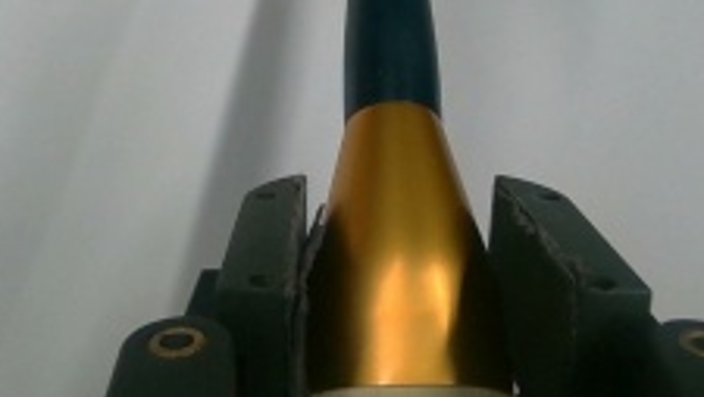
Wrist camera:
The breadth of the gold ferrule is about two centimetres.
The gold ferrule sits eight centimetres from the camera.
